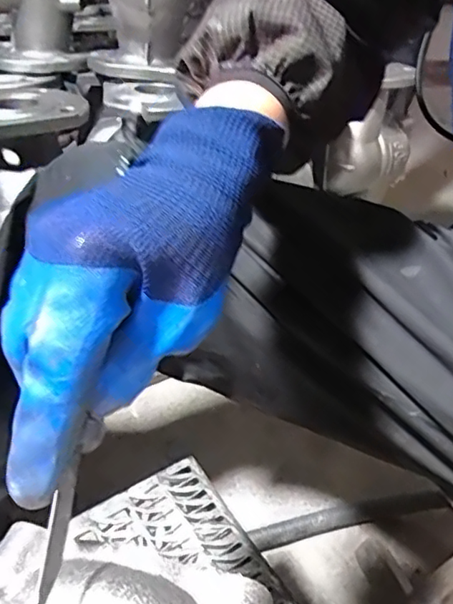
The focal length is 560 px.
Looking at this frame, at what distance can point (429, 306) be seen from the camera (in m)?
0.35

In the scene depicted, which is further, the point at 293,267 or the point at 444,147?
the point at 444,147

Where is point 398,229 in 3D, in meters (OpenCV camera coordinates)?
(0.123, -0.052, 0.399)

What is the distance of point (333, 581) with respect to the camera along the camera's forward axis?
0.61m

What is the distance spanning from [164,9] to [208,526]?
584mm

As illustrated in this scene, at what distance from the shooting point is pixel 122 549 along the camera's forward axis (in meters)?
0.41

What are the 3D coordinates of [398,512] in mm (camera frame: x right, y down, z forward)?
(197, 239, 670)

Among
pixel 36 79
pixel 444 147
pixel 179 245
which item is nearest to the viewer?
pixel 179 245

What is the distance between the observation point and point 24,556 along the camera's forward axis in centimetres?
24.8

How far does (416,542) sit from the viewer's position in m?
0.64

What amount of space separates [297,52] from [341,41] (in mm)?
29

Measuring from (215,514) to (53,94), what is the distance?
0.50 meters

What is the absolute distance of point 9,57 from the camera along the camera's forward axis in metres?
0.76

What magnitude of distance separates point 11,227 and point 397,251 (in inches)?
11.53

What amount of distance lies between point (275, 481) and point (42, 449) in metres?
0.54

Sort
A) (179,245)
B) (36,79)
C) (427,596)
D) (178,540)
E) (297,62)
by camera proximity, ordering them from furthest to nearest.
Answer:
(36,79), (427,596), (178,540), (297,62), (179,245)

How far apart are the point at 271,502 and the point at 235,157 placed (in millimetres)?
534

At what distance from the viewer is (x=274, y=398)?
45.3 centimetres

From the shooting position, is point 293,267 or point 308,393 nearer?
point 293,267

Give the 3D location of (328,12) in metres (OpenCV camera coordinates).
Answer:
(0.053, -0.150, 0.280)

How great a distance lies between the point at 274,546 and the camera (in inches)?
24.83

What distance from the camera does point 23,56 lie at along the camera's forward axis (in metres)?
0.75

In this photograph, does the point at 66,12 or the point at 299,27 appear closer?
the point at 299,27
